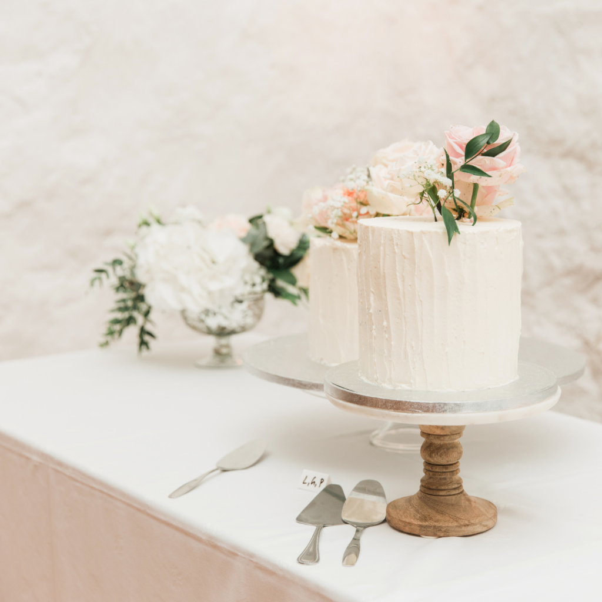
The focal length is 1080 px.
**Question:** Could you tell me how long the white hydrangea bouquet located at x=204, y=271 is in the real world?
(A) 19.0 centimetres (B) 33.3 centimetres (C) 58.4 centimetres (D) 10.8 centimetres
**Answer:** B

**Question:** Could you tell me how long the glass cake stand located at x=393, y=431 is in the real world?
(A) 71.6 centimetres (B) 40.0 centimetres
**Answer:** B

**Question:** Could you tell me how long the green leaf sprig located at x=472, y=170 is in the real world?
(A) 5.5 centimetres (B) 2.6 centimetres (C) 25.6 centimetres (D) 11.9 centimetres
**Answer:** D

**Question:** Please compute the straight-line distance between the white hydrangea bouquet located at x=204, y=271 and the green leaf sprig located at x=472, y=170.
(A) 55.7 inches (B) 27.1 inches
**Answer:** B

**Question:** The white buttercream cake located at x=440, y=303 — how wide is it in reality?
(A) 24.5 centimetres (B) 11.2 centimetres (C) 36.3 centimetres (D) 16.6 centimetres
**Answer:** D

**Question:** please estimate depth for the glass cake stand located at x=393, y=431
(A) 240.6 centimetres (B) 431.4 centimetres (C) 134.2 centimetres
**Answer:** C

